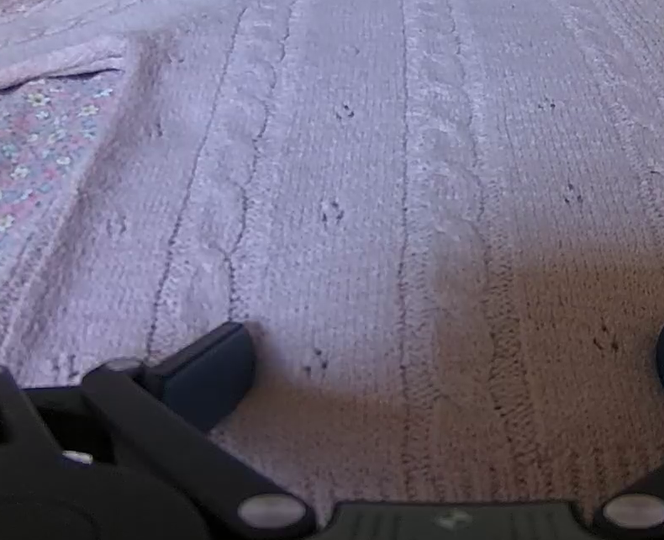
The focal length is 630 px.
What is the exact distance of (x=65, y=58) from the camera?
28.0 centimetres

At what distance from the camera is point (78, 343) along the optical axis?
160 mm

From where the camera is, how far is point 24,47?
32.5cm

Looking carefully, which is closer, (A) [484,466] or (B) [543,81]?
(A) [484,466]

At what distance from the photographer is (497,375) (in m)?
0.136

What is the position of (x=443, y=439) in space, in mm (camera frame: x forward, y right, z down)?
(129, 22, 36)

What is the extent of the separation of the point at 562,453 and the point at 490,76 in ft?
0.507

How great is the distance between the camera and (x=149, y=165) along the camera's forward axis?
0.214 m

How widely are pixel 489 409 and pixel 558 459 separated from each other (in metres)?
0.019

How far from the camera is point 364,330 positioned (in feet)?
0.499

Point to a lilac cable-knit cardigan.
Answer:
(446,99)

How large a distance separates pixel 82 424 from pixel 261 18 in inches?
9.55

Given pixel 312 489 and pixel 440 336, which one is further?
pixel 440 336

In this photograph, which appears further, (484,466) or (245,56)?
(245,56)

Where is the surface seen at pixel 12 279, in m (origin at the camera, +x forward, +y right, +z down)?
(0.172, -0.098, 0.006)

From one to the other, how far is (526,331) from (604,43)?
15.7cm

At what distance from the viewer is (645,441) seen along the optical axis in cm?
11.7

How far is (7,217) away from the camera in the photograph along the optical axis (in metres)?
0.201
